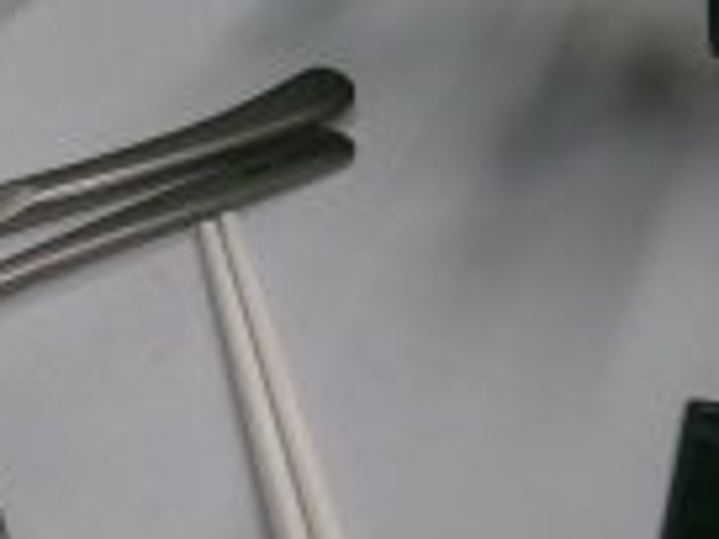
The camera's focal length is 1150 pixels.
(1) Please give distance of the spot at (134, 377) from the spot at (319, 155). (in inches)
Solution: 3.6
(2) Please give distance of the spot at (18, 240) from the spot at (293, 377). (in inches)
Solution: 2.6
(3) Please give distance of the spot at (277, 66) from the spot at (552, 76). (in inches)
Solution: 3.2
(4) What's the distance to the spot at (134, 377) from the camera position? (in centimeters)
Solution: 22.4
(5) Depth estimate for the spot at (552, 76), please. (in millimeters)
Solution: 356
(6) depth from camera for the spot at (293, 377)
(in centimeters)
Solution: 23.7
